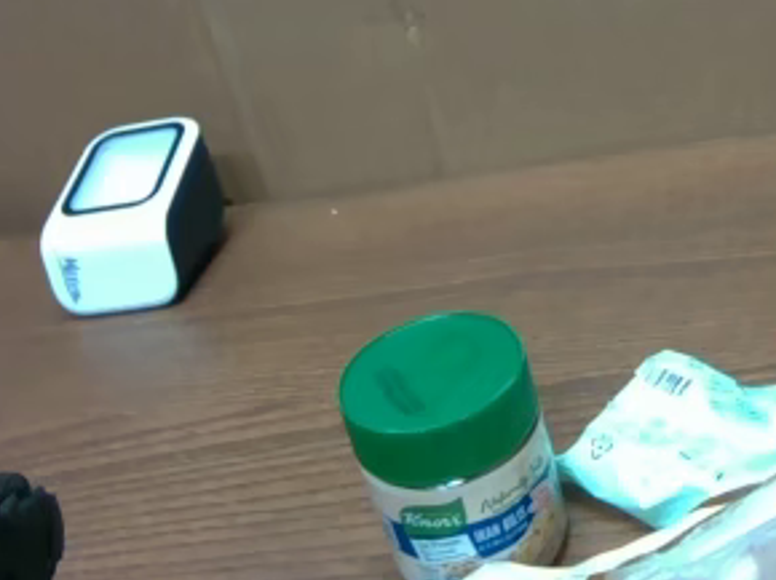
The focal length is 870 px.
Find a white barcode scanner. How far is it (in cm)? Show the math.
Pixel: (132, 233)
Edge pixels: (43, 232), (222, 202)
Apparent size = √((222 − 43)² + (232 − 202)²) = 181 px
True size ≈ 11.7 cm
Distance from the camera = focal length × true size / apparent size = 870 × 11.7 / 181 = 56.2 cm
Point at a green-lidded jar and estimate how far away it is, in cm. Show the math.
Pixel: (437, 386)
Edge pixels: (415, 322), (488, 560)
Apparent size = √((488 − 415)² + (560 − 322)²) = 249 px
True size ≈ 8.4 cm
Distance from the camera = focal length × true size / apparent size = 870 × 8.4 / 249 = 29.3 cm
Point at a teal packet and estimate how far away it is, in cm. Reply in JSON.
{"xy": [691, 434], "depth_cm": 32.9}
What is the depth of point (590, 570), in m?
0.27
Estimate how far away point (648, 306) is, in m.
0.45
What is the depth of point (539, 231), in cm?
54.9
